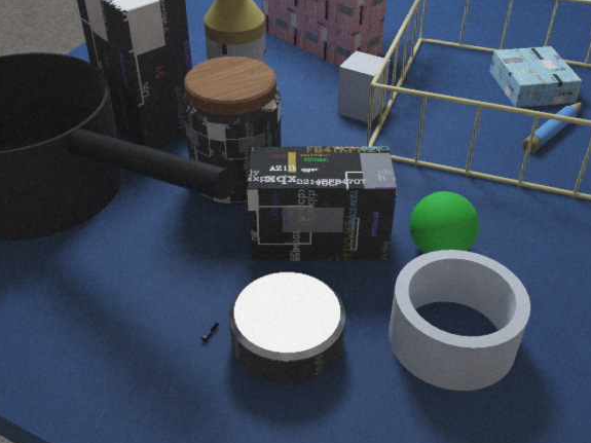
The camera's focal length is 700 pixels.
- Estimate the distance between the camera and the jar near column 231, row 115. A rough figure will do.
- Approx. 59 centimeters
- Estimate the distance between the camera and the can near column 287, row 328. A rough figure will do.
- Approx. 49 centimeters
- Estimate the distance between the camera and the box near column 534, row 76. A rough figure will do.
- Approx. 78 centimeters
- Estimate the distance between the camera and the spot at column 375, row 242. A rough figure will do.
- Approx. 58 centimeters
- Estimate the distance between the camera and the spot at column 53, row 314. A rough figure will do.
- Approx. 55 centimeters
